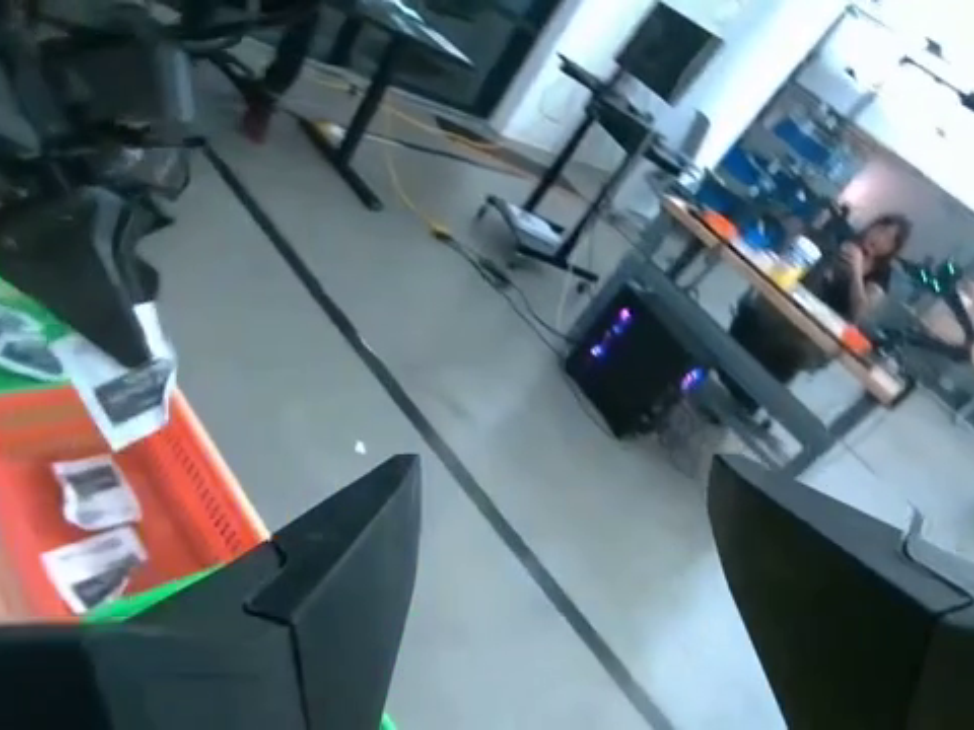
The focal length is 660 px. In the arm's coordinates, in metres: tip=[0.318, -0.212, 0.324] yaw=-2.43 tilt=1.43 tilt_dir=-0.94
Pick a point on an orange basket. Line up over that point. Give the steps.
Orange basket: pixel (35, 432)
Where the gripper would land: below the picture
Gap right in the picture ≈ -0.182 m
Gap up in the picture ≈ 0.239 m
Picture right, in the arm's axes = (cos(yaw), sin(yaw)) = (cos(-2.43), sin(-2.43)) = (-0.757, -0.653)
Picture up, in the arm's axes = (-sin(yaw), cos(yaw)) = (0.653, -0.757)
Move = gap right × picture right + gap up × picture up = -0.182 × (-0.757, -0.653) + 0.239 × (0.653, -0.757) = (0.294, -0.062) m
Goal = tip + move = (0.318, -0.212) + (0.294, -0.062) = (0.612, -0.274) m
Distance to move = √(0.294² + (-0.062)²) = 0.300 m
Lined up before the move (within 0.02 m)? 0.300 ≥ 0.02, so no
